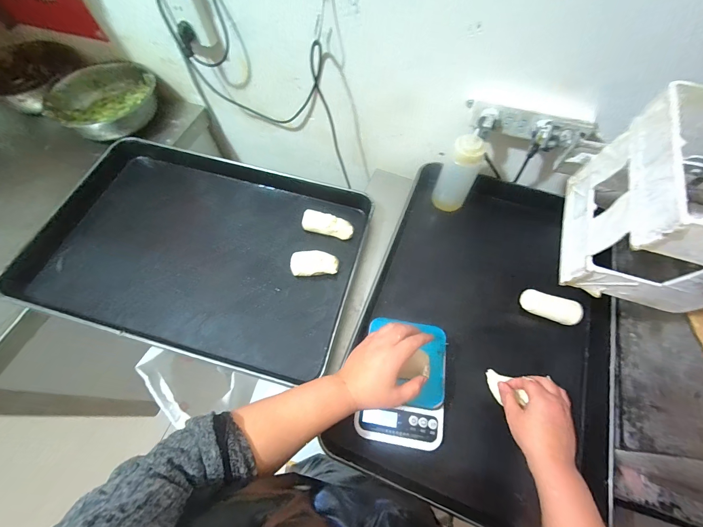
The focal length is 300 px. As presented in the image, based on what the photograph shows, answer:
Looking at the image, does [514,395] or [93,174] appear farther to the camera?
[93,174]

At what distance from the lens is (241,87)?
2.379 ft

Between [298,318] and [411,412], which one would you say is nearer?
[411,412]

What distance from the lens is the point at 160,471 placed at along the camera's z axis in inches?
10.11

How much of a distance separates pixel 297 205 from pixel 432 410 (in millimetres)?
477

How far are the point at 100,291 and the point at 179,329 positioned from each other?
171mm

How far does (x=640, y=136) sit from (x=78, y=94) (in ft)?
3.714

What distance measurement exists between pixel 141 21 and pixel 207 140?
0.281 metres

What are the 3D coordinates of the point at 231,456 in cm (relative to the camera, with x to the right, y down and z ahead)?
(-11.4, 18.3, 28.5)

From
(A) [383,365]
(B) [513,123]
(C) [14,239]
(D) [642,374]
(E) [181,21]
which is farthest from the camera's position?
(C) [14,239]

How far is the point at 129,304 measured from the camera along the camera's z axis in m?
0.558

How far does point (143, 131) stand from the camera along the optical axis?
0.750m

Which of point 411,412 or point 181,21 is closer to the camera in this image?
point 411,412

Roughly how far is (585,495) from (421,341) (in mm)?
242

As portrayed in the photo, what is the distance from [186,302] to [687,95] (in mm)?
732

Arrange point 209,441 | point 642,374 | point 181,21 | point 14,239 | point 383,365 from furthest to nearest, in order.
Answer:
point 14,239, point 181,21, point 642,374, point 383,365, point 209,441

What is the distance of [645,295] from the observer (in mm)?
326

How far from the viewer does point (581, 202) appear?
36.8 cm

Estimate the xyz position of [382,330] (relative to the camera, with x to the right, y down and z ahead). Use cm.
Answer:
(4.3, 9.4, 42.2)

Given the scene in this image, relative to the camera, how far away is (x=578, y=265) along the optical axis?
0.338 metres

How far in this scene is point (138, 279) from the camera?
1.904ft

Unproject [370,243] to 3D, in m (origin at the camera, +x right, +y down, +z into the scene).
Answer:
(0.042, -0.044, 0.661)

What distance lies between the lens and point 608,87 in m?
0.482
